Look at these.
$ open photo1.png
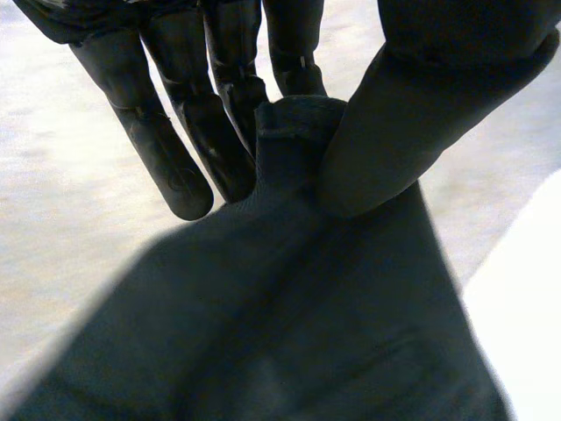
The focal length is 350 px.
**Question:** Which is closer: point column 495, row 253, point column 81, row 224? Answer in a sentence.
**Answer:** Of point column 495, row 253 and point column 81, row 224, the shallower in depth is point column 81, row 224.

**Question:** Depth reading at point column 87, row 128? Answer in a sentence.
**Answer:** By my estimate, point column 87, row 128 is 64.6 centimetres from the camera.

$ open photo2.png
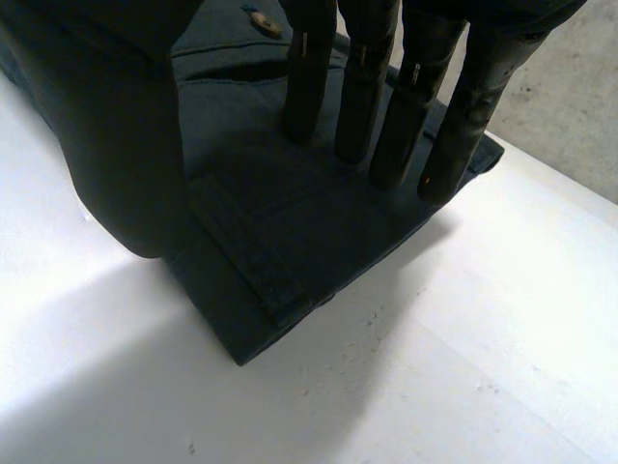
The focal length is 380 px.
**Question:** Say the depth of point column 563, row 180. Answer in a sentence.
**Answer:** In this image, the depth of point column 563, row 180 is roughly 54.5 centimetres.

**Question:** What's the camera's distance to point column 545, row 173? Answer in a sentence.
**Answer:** Looking through the camera, point column 545, row 173 is about 53.9 centimetres away.

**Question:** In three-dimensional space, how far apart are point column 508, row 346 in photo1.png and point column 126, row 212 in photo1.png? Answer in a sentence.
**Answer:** The direct distance between point column 508, row 346 in photo1.png and point column 126, row 212 in photo1.png works out to 66.2 centimetres.

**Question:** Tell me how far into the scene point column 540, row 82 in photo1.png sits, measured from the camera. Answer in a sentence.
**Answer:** The depth of point column 540, row 82 in photo1.png is 86.1 centimetres.

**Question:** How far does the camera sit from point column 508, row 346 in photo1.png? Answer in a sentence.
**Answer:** From the lens, point column 508, row 346 in photo1.png is about 50.3 centimetres away.

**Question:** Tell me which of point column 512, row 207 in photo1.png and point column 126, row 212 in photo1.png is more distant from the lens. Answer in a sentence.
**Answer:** Between point column 512, row 207 in photo1.png and point column 126, row 212 in photo1.png, the greater distance from the camera belongs to point column 512, row 207 in photo1.png.

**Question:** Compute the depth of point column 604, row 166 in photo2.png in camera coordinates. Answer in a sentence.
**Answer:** Point column 604, row 166 in photo2.png sits 54.3 centimetres from the camera.

